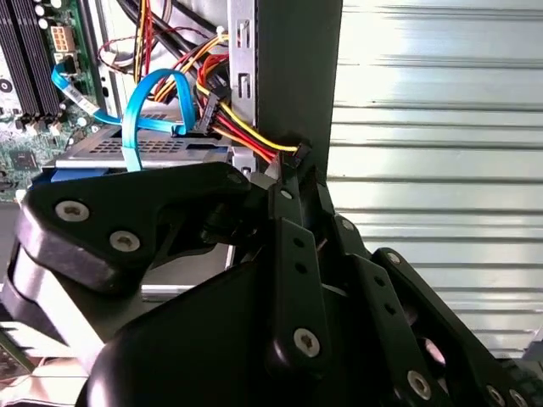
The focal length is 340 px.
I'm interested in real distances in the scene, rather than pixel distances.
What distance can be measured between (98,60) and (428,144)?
32.9 centimetres

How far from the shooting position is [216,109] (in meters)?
0.16

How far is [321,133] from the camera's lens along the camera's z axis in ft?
0.54

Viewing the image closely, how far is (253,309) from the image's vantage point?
2.99 inches

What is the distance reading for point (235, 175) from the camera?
0.381ft

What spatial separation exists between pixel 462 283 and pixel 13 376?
675 millimetres

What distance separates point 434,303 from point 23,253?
0.11 metres

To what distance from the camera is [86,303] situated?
0.217 ft

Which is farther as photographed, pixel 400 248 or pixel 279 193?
pixel 400 248

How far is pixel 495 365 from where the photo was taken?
8.7 centimetres

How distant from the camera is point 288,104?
0.16 m

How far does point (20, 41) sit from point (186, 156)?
202 mm

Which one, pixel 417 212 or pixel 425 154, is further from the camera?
pixel 417 212

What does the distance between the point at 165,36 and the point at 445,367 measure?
255 millimetres

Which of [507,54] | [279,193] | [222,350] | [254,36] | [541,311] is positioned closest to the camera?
[222,350]

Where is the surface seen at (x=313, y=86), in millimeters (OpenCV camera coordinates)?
(20, -52, 153)

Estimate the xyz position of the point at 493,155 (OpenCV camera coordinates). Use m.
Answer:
(0.238, -0.050, 0.355)

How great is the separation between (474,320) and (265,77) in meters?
0.49

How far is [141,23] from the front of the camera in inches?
8.90

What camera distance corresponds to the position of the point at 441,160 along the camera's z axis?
0.36m

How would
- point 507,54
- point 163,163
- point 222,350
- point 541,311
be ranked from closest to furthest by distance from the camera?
point 222,350
point 163,163
point 507,54
point 541,311

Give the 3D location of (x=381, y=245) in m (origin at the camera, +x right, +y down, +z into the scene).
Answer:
(0.136, 0.053, 0.411)

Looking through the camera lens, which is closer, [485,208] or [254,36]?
[254,36]
